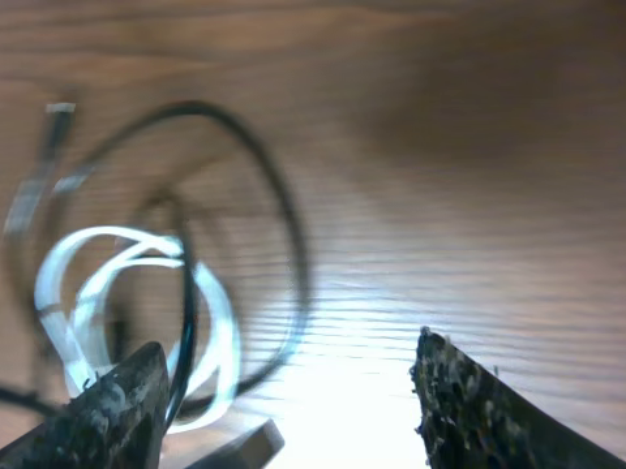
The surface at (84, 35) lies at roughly 20.3 centimetres from the camera.
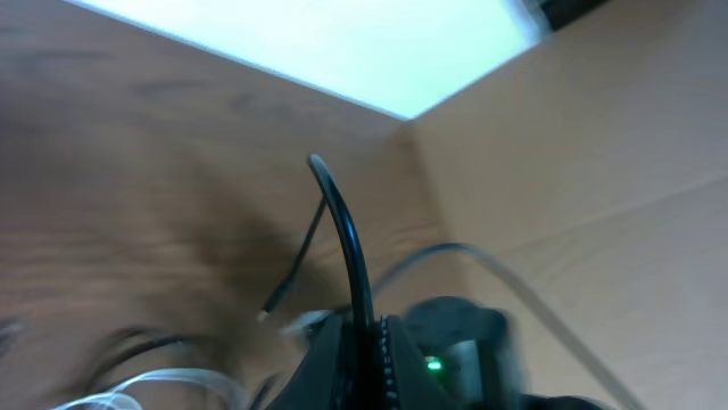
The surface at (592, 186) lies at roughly 76.0 centimetres from the camera.
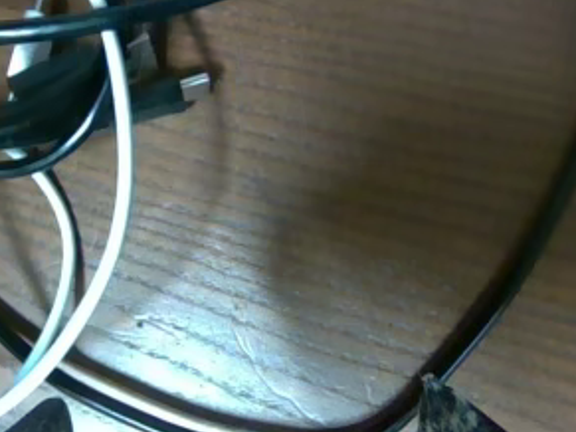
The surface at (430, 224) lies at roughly 14.8 centimetres from the camera.
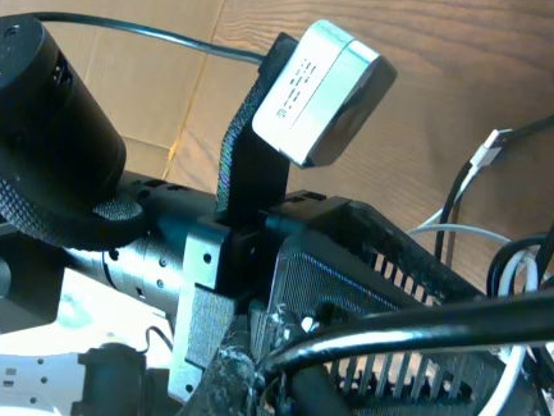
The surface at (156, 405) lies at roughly 46.1 centimetres from the camera.
